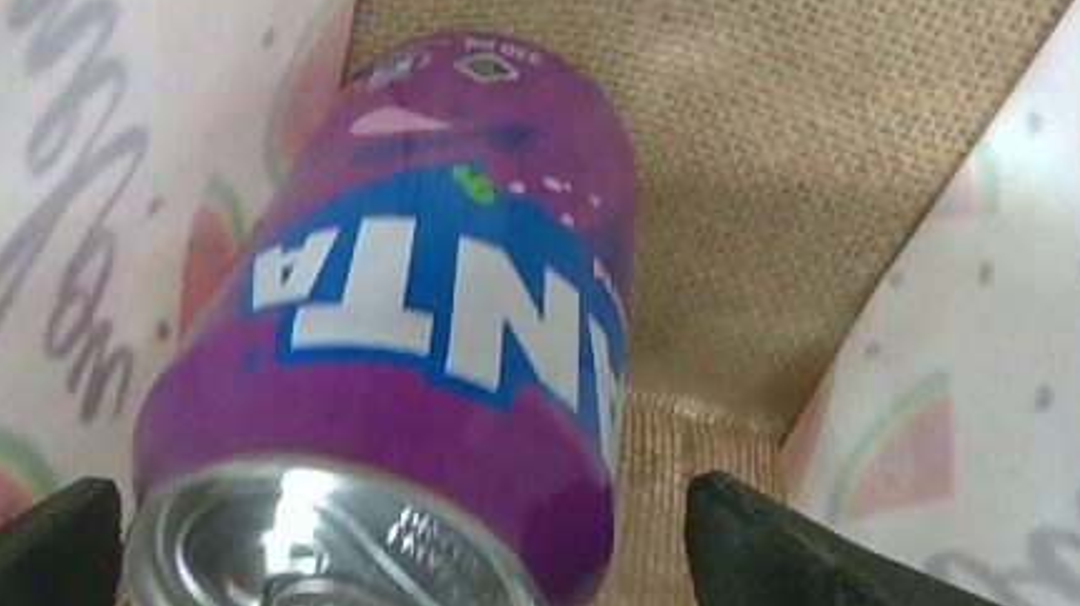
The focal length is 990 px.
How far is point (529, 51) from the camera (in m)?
0.177
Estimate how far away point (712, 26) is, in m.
0.175
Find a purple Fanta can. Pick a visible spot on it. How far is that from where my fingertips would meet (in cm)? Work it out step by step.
Where the fingertips would meet: pixel (402, 490), depth: about 15.0 cm
Purple Fanta can: pixel (399, 429), depth: about 10.7 cm
Forward = object depth - fingertip depth = 10.7 - 15.0 = -4.3 cm
Right of the fingertips: about 0.0 cm
Down from the fingertips: about -1.1 cm
Straight-line distance = sqrt(forward^2 + right^2 + down^2) = sqrt((-4.3)^2 + 0.0^2 + (-1.1)^2) = 4.4 cm
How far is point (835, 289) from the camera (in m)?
0.205
